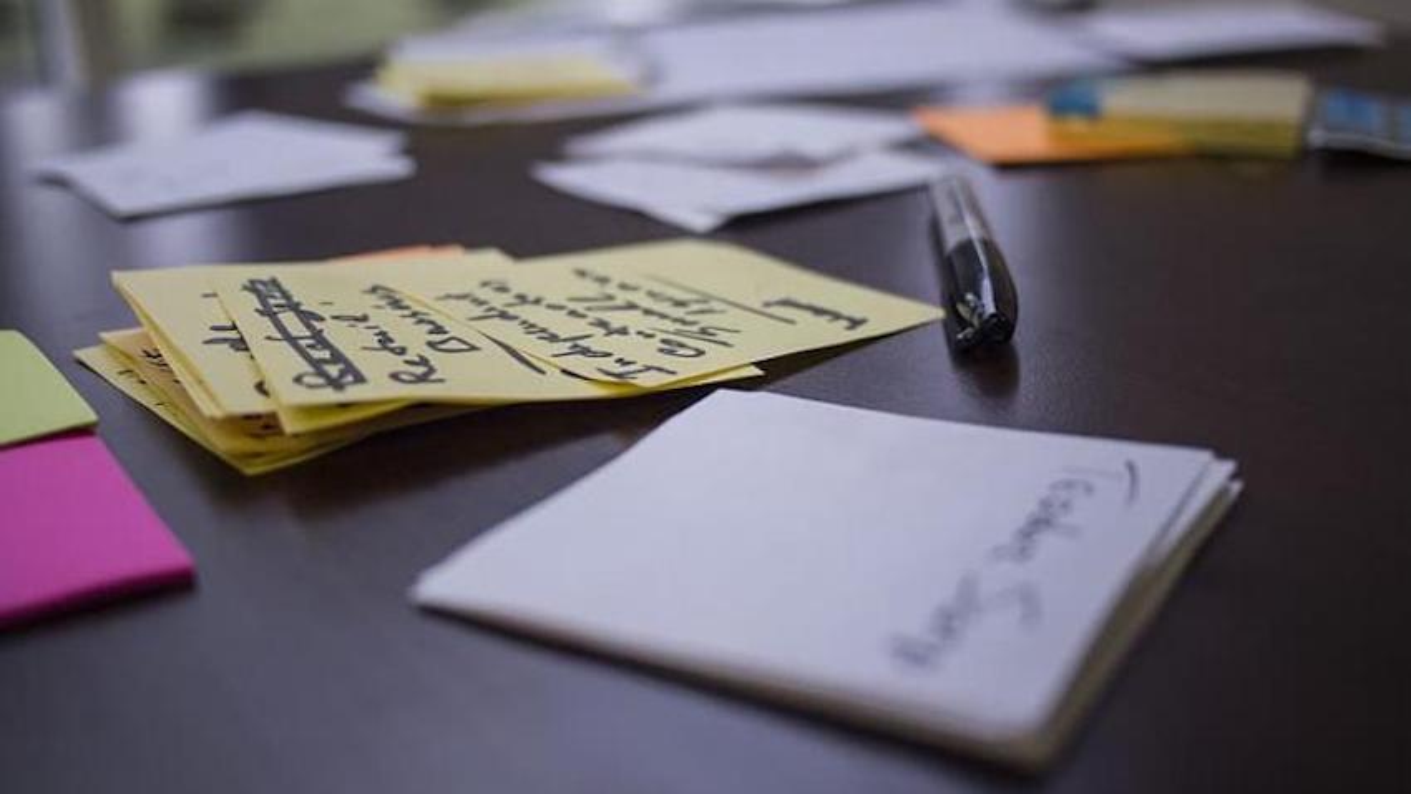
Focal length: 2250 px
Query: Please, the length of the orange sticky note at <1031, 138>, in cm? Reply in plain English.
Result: A ruler laid along the orange sticky note at <1031, 138> would read about 7.0 centimetres.
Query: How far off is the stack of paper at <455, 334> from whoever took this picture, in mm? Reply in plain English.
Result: In camera coordinates, the stack of paper at <455, 334> has a depth of 397 millimetres.
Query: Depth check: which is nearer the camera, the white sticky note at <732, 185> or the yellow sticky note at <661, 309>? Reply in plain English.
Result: Of the white sticky note at <732, 185> and the yellow sticky note at <661, 309>, the camera is closer to the yellow sticky note.
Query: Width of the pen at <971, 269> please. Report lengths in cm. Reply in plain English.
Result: Width-wise, the pen at <971, 269> comes in at 1.2 centimetres.
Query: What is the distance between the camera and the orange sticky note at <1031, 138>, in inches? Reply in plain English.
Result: From the lens, the orange sticky note at <1031, 138> is about 23.1 inches away.
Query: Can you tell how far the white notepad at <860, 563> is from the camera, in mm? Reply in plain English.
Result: The white notepad at <860, 563> has a depth from the camera of 320 millimetres.
